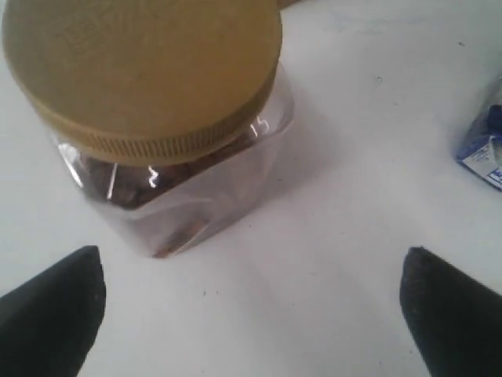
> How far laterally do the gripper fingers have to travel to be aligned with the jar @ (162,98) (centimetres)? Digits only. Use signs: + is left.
2.9
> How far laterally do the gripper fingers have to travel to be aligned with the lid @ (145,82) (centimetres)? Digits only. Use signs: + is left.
3.5
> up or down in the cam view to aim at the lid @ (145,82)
up
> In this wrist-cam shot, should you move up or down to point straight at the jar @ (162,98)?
up
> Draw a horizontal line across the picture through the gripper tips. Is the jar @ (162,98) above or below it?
above
